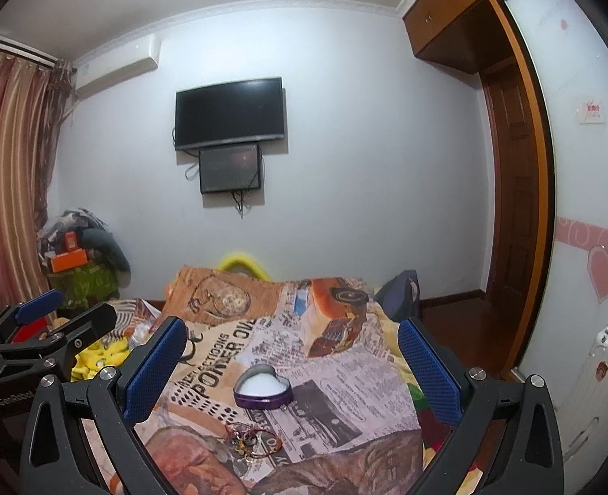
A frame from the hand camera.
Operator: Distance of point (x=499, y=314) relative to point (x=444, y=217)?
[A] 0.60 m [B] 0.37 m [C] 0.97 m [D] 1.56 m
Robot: C
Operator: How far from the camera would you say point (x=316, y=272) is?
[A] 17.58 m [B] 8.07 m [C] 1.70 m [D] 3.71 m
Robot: C
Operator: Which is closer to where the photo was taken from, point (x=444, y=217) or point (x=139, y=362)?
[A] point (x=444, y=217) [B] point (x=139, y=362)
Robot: B
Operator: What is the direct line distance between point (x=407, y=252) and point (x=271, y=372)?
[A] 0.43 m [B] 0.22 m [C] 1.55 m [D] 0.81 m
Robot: C
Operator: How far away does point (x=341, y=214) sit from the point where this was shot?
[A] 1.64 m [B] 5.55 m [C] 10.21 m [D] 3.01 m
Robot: A
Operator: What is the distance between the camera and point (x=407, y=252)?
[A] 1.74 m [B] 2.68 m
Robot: A
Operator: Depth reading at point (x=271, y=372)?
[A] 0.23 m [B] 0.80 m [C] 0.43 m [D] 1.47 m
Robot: C
